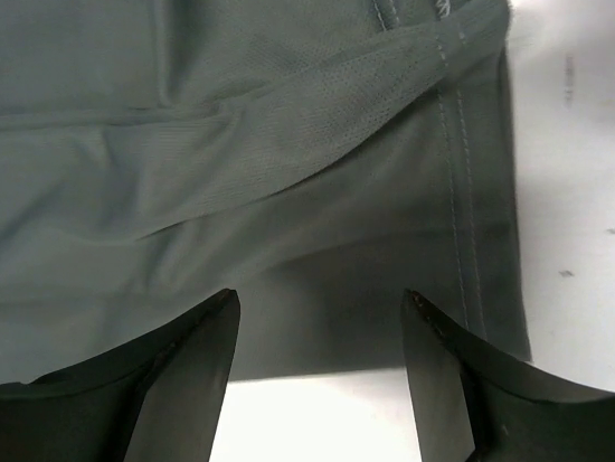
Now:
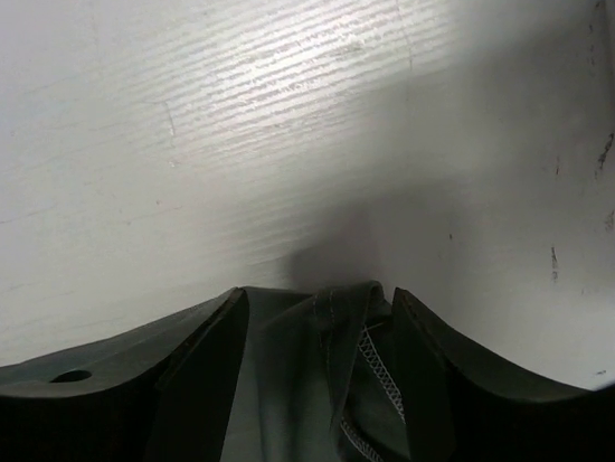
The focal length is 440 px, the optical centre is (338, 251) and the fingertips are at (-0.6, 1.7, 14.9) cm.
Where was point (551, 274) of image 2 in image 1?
[563, 94]
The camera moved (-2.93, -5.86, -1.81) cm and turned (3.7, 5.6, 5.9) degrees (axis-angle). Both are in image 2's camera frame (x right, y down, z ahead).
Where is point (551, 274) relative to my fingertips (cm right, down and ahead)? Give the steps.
Match in image 1: (563, 94)
Lens distortion: small
Corrected for the turn = (563, 94) rotated by (-3.7, -5.6, -5.9) degrees = (493, 112)
Shift in y = 112 - 274 = -162 px
Pixels from centre = 112 - 251 = -139 px
Depth = (focal length * move down - pixels from centre * move ahead) / shift = (440 * (-5.86) - (-139) * (-1.81)) / (-162) = (-2578.4 - 251.59) / (-162) = -2829.99 / (-162) = 17.5 cm
Right of the camera = (x - centre x) * depth / focal length = (551 - 338) * 17.5 / 440 = 8.5 cm
Down from the camera = (y - centre y) * depth / focal length = (274 - 251) * 17.5 / 440 = 0.9 cm
From the fingertips = (right, down, depth) - fingertips = (8.5, 0.9, 17.5) - (-0.6, 1.7, 14.9) = (9.1, -0.8, 2.6) cm
If I closed now, would that point be between the fingertips? no
